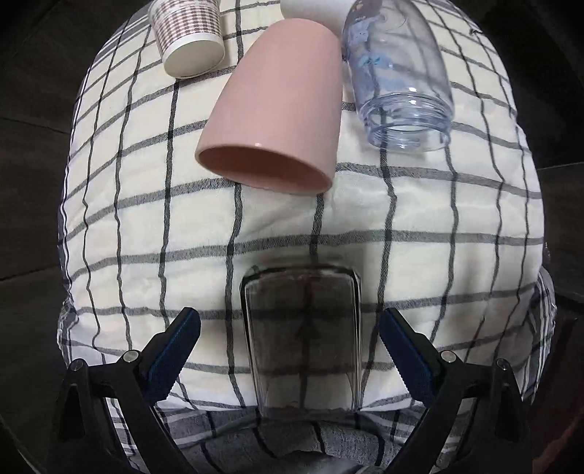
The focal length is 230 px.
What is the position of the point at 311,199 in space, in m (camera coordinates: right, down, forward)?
(0.015, -0.032, 0.149)

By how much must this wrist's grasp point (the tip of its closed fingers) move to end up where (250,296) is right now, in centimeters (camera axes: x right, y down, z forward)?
(-2.7, 0.1, 2.7)

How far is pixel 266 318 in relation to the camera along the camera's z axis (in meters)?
0.158

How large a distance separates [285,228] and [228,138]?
82 millimetres

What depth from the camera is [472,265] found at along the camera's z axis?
14.3cm

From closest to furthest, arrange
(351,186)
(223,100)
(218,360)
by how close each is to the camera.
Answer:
1. (223,100)
2. (351,186)
3. (218,360)

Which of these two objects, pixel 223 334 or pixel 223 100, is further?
pixel 223 334

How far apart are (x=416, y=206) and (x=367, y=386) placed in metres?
0.154

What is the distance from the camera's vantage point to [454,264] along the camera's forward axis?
14.5 cm

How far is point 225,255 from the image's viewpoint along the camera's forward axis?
0.517 feet

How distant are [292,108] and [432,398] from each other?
12.4 centimetres

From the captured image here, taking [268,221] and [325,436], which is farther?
[325,436]

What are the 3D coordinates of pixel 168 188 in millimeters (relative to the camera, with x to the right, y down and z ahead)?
(-96, -47, 157)

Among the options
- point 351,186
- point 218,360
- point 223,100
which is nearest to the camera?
point 223,100

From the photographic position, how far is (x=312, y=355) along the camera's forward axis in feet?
0.524

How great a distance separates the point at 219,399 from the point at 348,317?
14.8 centimetres

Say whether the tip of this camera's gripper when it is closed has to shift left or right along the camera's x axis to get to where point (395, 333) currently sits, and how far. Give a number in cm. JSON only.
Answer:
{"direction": "right", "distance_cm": 5.1}

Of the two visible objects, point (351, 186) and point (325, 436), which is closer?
point (351, 186)

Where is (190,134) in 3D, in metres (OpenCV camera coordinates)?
(-0.079, -0.091, 0.151)

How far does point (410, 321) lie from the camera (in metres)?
0.152

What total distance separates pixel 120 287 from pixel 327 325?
0.632ft

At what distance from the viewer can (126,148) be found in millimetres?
155

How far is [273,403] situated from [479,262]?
221 mm

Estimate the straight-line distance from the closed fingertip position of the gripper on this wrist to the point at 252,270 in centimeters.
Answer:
4.1

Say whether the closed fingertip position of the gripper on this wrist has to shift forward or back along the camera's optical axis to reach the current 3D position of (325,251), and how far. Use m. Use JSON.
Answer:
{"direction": "forward", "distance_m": 0.021}

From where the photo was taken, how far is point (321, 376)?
0.162m

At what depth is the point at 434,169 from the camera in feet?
0.455
